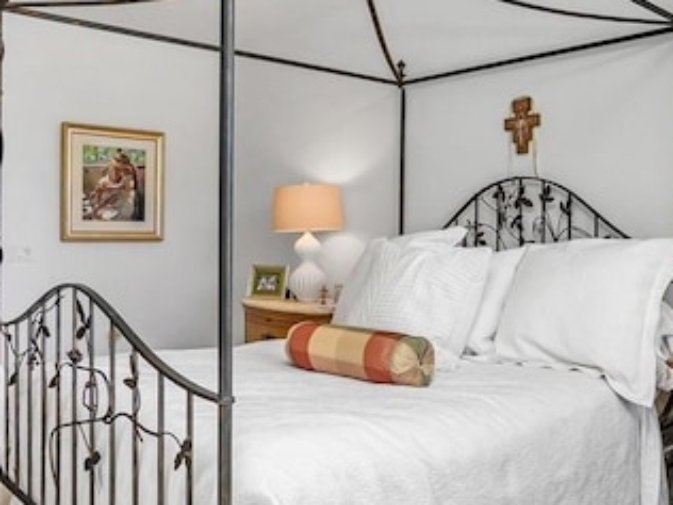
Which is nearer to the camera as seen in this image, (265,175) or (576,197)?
(576,197)

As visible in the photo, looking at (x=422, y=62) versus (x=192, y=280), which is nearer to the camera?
(x=422, y=62)

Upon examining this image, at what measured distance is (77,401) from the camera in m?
2.31

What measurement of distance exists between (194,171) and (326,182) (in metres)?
1.11

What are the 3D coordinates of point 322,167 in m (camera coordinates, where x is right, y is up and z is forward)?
(-0.08, 0.53, 4.65)

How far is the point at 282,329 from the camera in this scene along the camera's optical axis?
4.04 meters

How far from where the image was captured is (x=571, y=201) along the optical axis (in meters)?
3.24

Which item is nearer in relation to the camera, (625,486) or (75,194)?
(625,486)

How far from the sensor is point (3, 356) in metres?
2.75

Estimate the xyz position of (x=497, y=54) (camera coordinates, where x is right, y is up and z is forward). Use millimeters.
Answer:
(777, 958, 3575)

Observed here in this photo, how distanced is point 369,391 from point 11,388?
1.41 meters

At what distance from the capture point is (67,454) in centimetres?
231

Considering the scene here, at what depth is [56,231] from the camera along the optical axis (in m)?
4.64

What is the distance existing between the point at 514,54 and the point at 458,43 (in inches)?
14.2

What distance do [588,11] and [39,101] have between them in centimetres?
319

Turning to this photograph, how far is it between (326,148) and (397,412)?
2.86 meters

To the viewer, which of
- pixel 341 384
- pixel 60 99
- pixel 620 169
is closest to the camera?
pixel 341 384

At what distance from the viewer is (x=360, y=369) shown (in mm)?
2385

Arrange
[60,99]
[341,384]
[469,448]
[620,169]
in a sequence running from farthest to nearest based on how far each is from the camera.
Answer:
[60,99] → [620,169] → [341,384] → [469,448]

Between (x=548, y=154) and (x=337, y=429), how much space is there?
203cm

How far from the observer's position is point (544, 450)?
6.88 ft

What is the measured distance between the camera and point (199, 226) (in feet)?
17.1

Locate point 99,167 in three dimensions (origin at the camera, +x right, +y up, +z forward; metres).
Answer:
(-1.51, 0.55, 4.77)
